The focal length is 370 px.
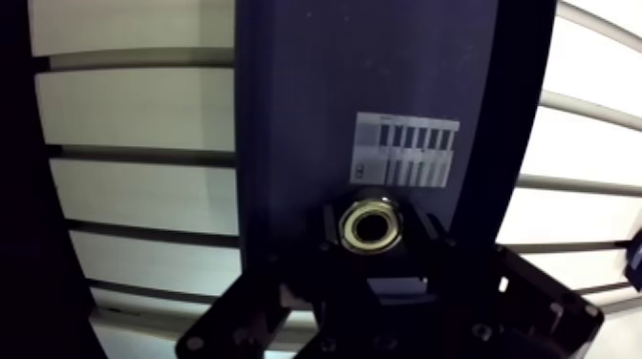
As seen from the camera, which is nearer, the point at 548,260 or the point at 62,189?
the point at 62,189

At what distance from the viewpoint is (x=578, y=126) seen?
0.168 metres

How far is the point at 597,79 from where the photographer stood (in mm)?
154

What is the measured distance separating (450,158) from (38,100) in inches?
8.55

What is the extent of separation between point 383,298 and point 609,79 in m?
0.186

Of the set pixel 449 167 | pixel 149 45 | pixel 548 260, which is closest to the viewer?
pixel 149 45

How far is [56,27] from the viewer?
0.452ft

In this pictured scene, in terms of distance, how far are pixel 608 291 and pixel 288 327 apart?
0.966 ft

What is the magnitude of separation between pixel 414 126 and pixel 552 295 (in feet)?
0.313

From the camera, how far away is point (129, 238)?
0.652ft

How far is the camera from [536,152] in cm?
17.6

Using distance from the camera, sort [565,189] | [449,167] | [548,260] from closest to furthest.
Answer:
1. [449,167]
2. [565,189]
3. [548,260]

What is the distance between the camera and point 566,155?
17.7 centimetres

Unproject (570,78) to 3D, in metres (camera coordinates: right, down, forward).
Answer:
(0.143, -0.057, 0.155)

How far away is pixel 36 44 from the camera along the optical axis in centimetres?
14.0

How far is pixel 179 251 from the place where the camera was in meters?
0.203

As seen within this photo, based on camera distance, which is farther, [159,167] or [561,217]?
[561,217]

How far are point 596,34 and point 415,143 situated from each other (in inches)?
5.04

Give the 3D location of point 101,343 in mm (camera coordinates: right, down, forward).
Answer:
(-158, 123, 231)

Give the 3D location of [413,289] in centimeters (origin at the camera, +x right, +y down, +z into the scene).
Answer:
(5.7, 5.7, 18.5)

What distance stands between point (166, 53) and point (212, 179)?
2.61 inches

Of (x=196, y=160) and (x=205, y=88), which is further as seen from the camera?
(x=196, y=160)

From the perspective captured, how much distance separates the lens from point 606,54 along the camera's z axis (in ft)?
0.482
